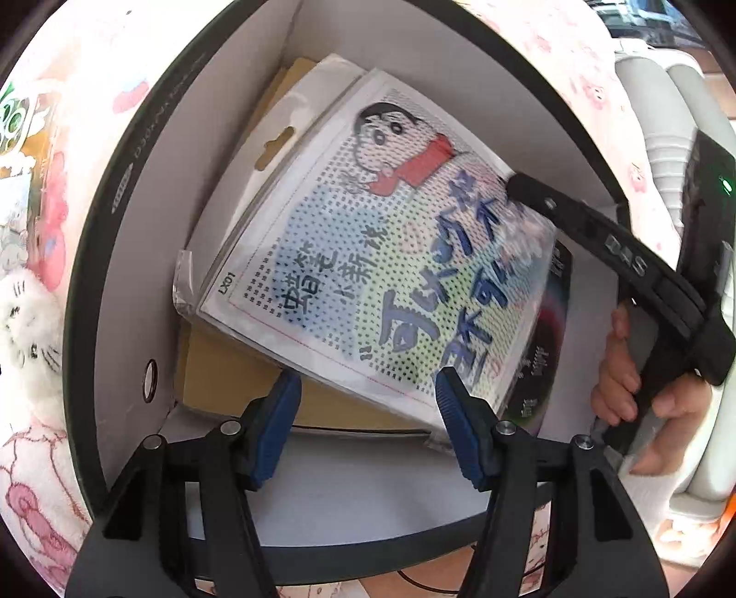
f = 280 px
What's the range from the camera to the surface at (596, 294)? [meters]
0.282
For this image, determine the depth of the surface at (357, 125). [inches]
6.7
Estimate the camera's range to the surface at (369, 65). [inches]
7.6
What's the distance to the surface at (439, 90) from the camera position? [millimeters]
210
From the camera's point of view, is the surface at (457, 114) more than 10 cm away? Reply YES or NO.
YES
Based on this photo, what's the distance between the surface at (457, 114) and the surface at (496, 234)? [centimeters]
13.7
